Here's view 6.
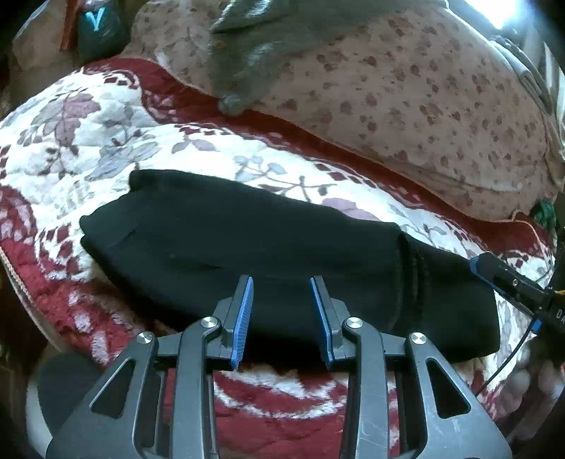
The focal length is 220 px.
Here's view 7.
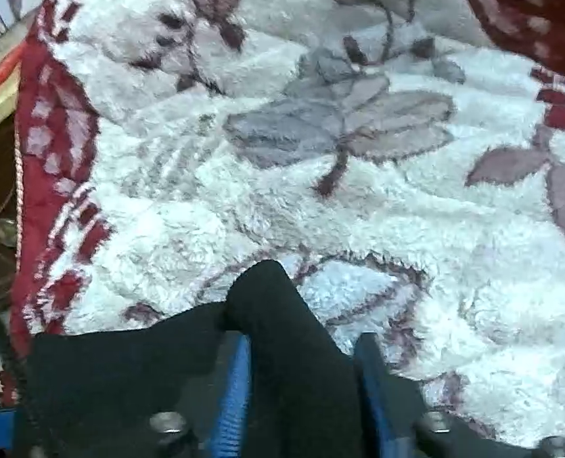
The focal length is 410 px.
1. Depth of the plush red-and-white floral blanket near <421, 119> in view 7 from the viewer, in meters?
It's roughly 0.201m from the lens.
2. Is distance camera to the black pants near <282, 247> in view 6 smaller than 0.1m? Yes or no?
no
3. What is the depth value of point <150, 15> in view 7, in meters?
Depth: 0.259m.
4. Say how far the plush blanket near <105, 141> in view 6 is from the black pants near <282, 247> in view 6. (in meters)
They're about 0.363m apart.
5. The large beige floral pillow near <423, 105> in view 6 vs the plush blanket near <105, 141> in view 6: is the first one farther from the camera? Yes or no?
yes
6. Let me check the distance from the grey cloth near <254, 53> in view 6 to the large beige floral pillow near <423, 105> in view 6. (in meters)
They're about 0.390m apart.
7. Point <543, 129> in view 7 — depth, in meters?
Looks like 0.176m.
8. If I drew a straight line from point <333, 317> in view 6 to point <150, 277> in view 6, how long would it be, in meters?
My estimate is 0.123m.
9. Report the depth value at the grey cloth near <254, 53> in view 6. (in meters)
Close to 0.328m.
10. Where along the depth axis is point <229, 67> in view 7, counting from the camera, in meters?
It's 0.266m away.
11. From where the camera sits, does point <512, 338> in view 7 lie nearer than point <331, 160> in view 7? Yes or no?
yes
